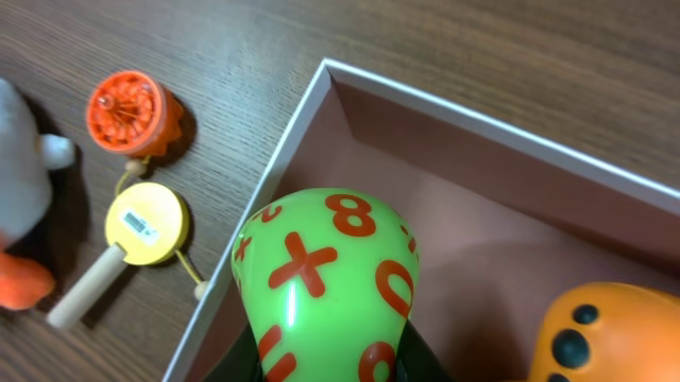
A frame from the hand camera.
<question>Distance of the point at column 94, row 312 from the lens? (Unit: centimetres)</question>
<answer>21.4 centimetres</answer>
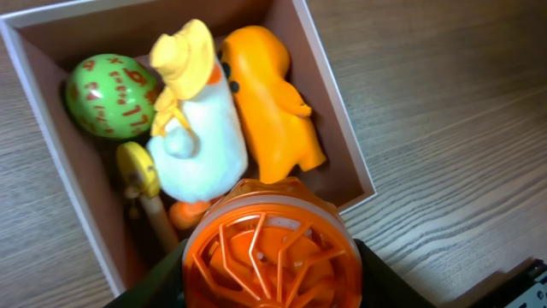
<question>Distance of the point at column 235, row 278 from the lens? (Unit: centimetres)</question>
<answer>7.3 centimetres</answer>
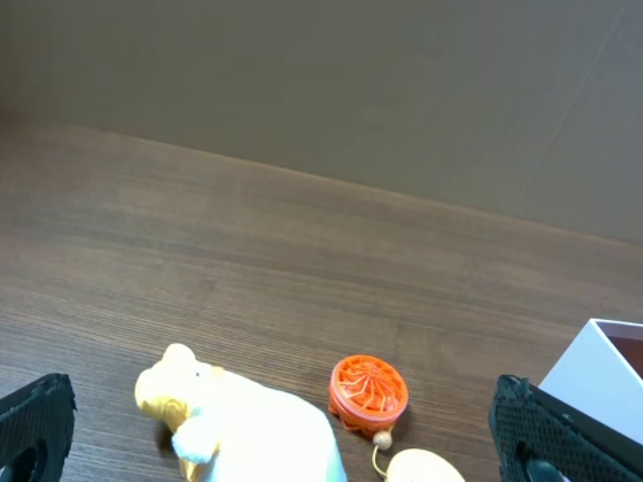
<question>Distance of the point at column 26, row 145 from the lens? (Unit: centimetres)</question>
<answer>52.7 centimetres</answer>
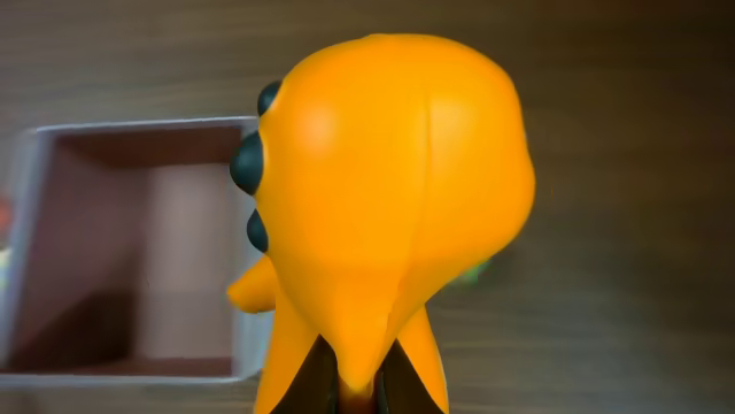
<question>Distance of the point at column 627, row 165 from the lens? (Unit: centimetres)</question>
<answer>34.9 centimetres</answer>
